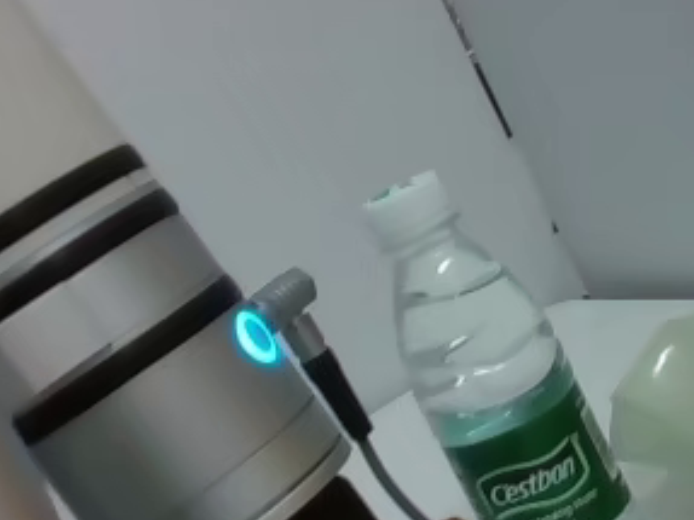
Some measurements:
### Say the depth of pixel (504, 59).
95.8 centimeters

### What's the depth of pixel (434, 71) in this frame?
99.3 centimeters

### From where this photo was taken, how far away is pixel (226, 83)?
94.5 centimeters

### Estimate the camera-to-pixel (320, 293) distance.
97.1 centimeters

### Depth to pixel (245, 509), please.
31.4 centimeters

